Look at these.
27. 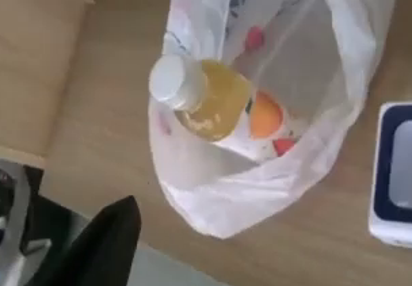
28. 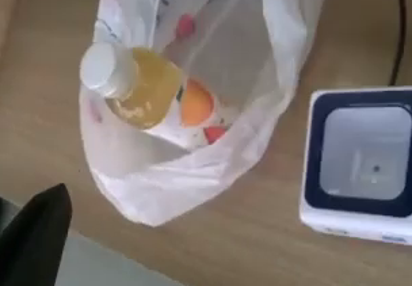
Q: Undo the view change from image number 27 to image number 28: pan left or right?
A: left
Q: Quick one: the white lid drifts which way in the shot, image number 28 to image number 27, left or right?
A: right
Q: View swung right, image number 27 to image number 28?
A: yes
